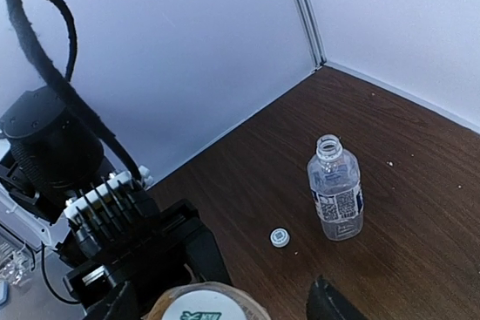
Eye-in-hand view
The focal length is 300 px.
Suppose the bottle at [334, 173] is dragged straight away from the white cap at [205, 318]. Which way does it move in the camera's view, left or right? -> right
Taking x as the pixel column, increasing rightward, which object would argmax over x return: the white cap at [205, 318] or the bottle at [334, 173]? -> the bottle
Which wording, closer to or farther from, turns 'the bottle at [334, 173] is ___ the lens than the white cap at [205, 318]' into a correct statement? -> farther from
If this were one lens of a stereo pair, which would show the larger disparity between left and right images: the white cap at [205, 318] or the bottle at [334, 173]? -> the white cap
